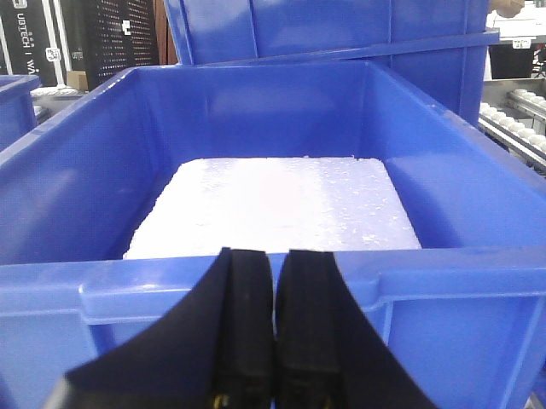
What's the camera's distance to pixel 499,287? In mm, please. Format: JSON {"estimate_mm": 175}
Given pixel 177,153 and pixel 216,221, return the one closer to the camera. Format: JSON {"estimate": "pixel 216,221"}
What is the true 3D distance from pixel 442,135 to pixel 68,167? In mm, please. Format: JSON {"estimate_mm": 313}
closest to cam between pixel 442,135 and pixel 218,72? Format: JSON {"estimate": "pixel 442,135"}
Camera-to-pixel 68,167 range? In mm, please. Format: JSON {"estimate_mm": 367}
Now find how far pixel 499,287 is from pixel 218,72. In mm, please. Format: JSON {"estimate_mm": 489}
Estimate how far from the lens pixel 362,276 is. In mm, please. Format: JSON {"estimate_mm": 167}
